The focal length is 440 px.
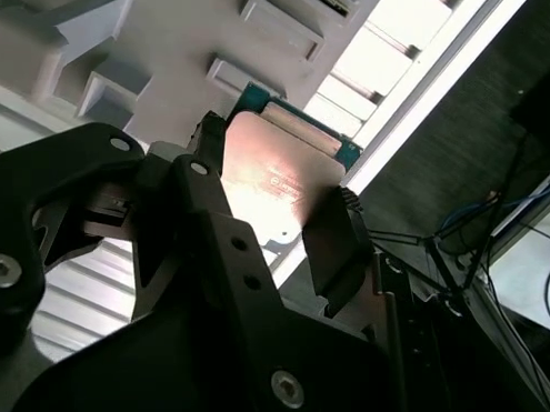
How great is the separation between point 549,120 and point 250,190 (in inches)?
49.65

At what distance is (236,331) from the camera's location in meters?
0.07

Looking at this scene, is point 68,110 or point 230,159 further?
point 68,110

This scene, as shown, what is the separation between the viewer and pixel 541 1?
108.6cm

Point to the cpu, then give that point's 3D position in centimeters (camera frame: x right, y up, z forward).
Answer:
(273, 170), at (-0.1, 1.2, 14.9)

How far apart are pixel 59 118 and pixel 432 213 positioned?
1266mm

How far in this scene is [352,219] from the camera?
0.454ft

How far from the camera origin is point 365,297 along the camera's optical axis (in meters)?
0.11

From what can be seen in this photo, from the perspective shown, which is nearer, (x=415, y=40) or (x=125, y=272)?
(x=415, y=40)

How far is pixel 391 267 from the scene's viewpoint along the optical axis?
117 millimetres

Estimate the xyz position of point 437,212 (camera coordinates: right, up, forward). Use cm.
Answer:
(50.3, -2.1, 141.1)

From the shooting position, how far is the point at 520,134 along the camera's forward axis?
50.01 inches

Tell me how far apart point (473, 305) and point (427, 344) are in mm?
1115

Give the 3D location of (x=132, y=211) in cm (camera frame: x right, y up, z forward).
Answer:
(-3.5, -0.1, 10.7)

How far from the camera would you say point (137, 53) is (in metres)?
0.30

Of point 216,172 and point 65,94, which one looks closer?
point 216,172

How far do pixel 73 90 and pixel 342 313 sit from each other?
0.934 ft

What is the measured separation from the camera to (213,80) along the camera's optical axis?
11.99 inches

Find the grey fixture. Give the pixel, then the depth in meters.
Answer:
[166, 6], 0.289 meters
